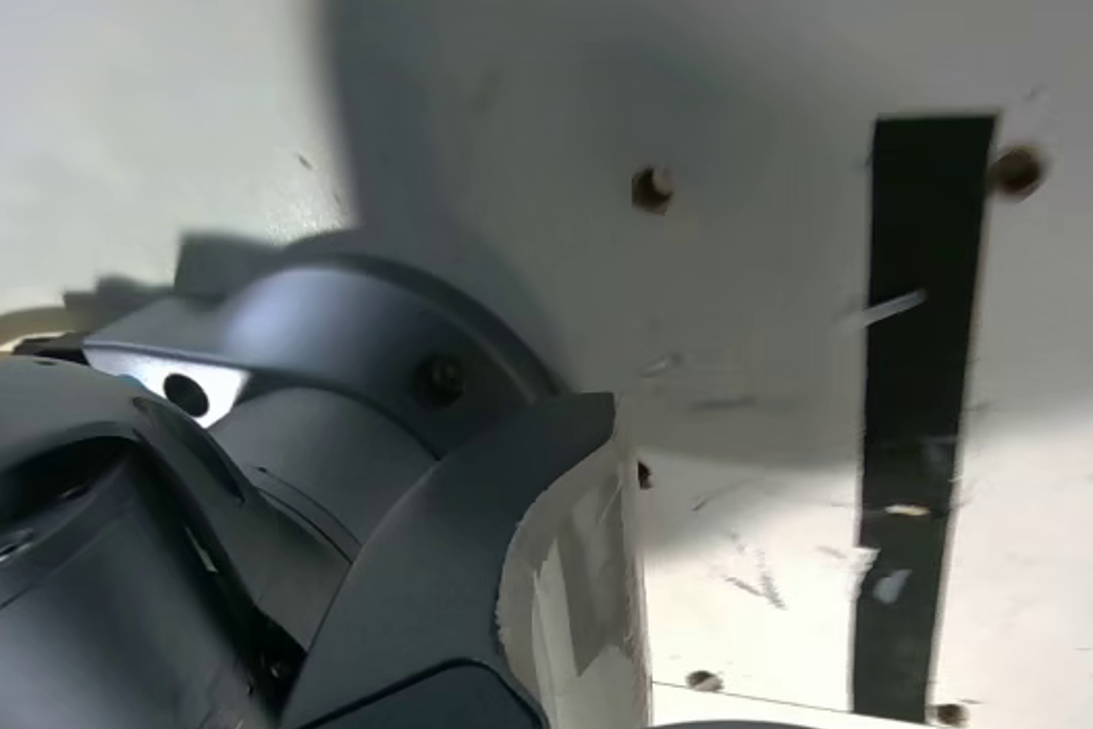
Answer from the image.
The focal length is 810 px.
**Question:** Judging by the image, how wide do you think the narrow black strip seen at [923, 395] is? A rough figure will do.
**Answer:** The span of the narrow black strip seen at [923, 395] from edge to edge is 2 centimetres.

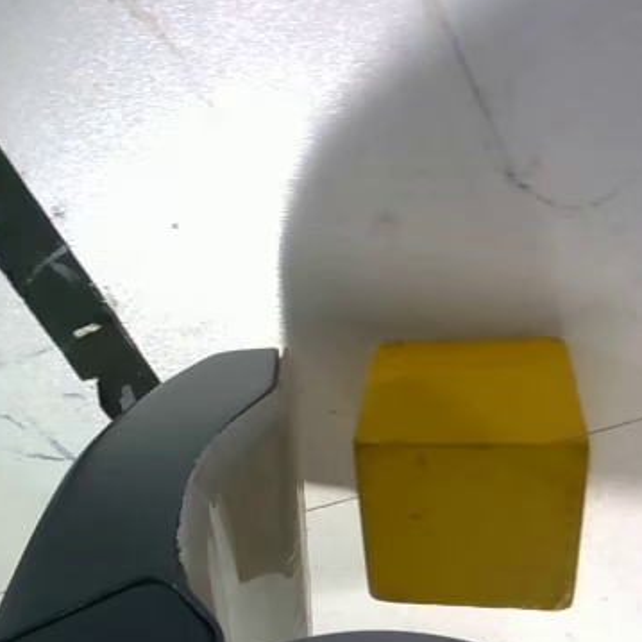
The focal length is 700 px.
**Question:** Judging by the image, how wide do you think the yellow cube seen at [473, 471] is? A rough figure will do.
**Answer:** The span of the yellow cube seen at [473, 471] from edge to edge is 4 centimetres.

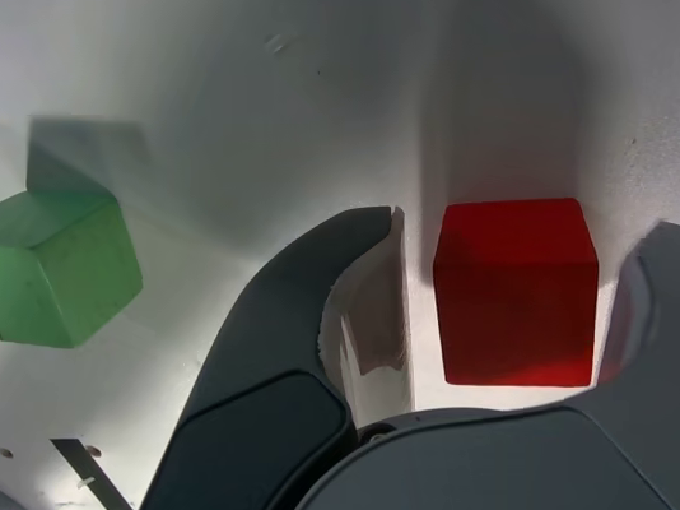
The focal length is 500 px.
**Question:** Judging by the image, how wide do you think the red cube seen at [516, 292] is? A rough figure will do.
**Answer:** The span of the red cube seen at [516, 292] from edge to edge is 4 centimetres.

